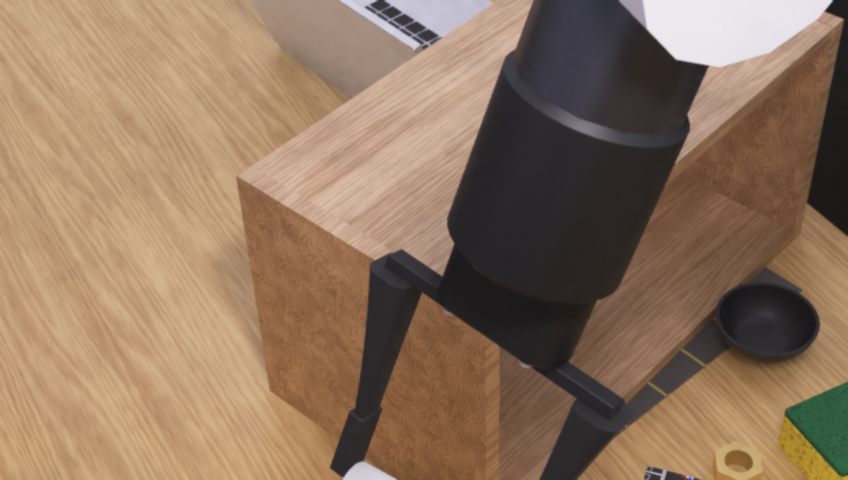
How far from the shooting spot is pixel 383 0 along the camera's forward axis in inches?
58.27

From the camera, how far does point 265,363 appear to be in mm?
1083

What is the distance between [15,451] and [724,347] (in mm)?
553

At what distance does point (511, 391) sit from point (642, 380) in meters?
0.101

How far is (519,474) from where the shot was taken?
1.021 meters

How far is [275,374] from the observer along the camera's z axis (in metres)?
1.081

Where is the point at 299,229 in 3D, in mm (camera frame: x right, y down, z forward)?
(-82, -7, 935)

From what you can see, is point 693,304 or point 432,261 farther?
point 693,304

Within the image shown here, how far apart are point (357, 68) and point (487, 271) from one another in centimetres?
84.0

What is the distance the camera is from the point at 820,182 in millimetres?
1724

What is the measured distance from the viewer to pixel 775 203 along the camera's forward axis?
1.199 metres

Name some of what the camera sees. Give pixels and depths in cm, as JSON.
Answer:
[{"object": "nut", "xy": [739, 458], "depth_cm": 103.2}]

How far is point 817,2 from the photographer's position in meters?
0.412

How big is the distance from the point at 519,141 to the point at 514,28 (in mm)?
648

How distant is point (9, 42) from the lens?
1.467 meters

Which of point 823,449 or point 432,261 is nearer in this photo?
point 432,261

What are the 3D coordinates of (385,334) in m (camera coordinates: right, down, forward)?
(-0.014, 0.035, 0.528)

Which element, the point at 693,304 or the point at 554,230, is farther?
the point at 693,304
